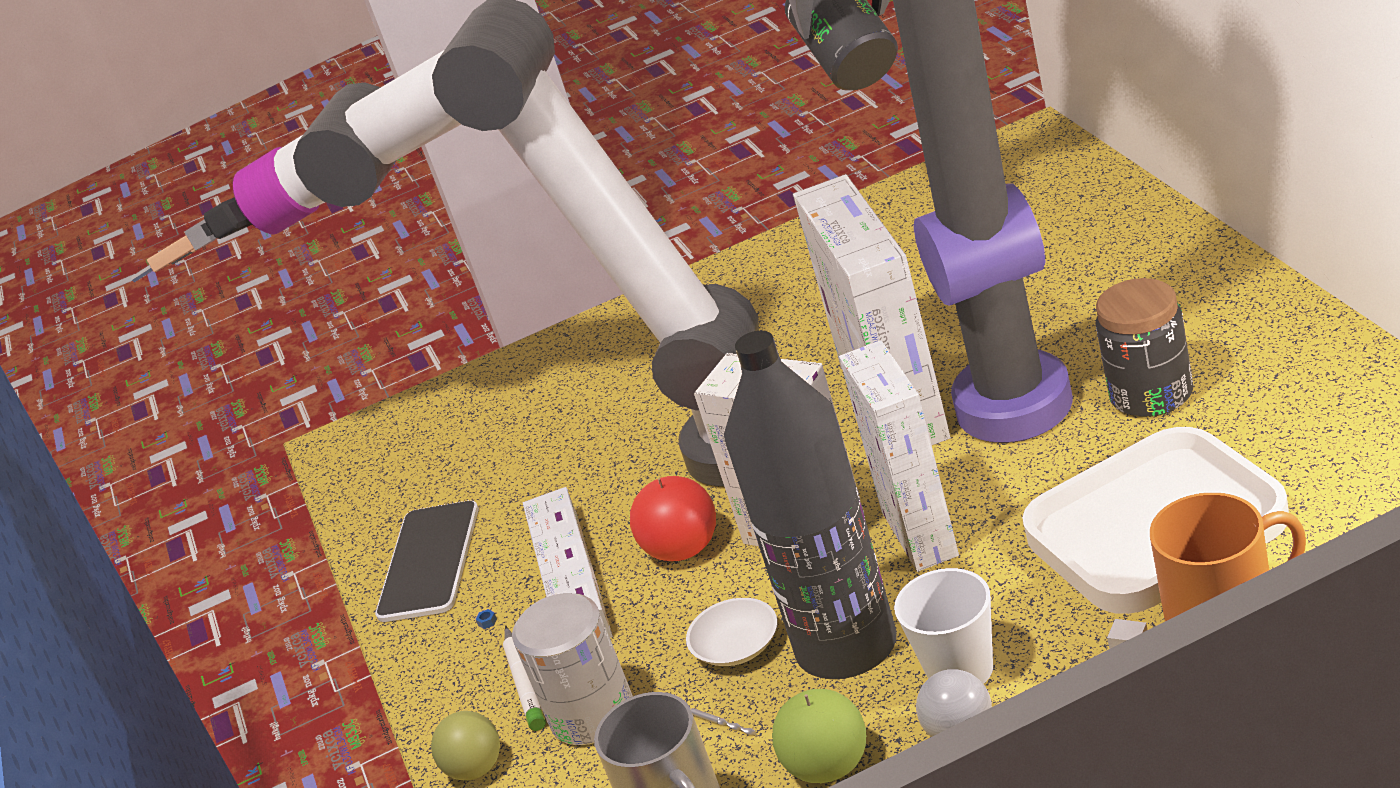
In the real scene, point (1223, 483) and the box seen at (562, 548) are separated by 0.6 m, point to point.
The distance between the camera and the box seen at (562, 548) comes out to 1.8 m.
The depth of point (432, 97) is 1.7 m.
Straight-line distance, point (315, 152) to the marker seen at (523, 685): 0.5 m.
The vector from point (744, 785) to the jar seen at (1143, 347) has a length of 0.5 m.
